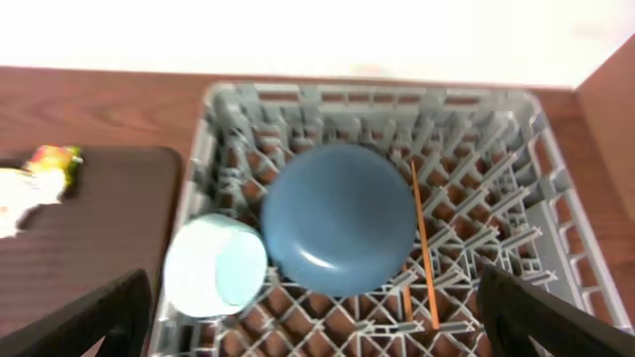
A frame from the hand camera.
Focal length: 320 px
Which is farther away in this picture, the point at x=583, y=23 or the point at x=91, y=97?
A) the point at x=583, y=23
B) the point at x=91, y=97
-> B) the point at x=91, y=97
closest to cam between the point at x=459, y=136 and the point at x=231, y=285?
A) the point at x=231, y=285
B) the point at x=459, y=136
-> A) the point at x=231, y=285
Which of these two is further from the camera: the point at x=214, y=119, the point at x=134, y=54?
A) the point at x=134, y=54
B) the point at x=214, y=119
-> A) the point at x=134, y=54
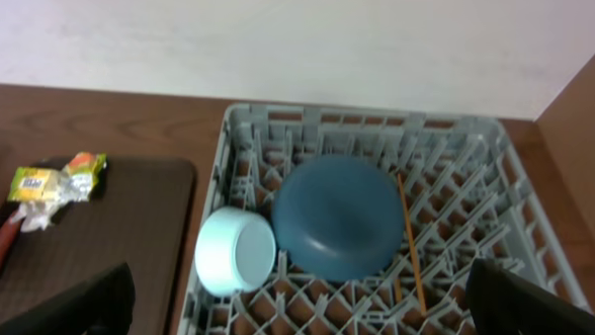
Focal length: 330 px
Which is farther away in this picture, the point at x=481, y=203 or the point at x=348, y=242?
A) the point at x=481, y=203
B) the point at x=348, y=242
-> A) the point at x=481, y=203
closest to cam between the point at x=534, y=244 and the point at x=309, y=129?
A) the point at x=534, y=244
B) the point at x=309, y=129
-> A) the point at x=534, y=244
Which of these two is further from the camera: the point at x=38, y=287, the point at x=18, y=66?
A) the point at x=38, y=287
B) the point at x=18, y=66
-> B) the point at x=18, y=66
